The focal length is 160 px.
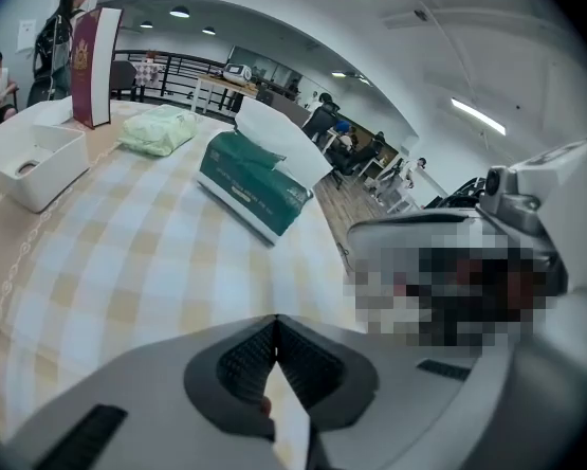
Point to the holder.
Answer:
(38,163)

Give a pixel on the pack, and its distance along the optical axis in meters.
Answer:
(255,179), 0.185 meters

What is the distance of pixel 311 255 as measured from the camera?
268 millimetres

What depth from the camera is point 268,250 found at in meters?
0.225

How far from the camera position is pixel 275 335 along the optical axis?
95 mm

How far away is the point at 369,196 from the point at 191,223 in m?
4.666

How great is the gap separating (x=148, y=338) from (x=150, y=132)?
0.303 metres

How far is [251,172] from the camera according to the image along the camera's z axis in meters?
0.184

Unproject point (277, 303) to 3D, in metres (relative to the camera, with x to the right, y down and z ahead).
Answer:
(-0.018, 0.082, 0.182)

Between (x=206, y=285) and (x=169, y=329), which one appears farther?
(x=206, y=285)

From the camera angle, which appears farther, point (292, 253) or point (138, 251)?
point (292, 253)

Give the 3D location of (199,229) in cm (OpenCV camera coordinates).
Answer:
(-12.1, -0.8, 18.5)

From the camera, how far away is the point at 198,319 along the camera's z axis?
0.412ft

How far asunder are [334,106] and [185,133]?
2.568 m

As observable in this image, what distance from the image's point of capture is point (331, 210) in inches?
90.36

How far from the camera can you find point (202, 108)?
7.660ft

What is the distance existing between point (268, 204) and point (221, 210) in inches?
3.29

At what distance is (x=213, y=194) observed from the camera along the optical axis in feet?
0.774

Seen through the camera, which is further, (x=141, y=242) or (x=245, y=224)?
(x=245, y=224)
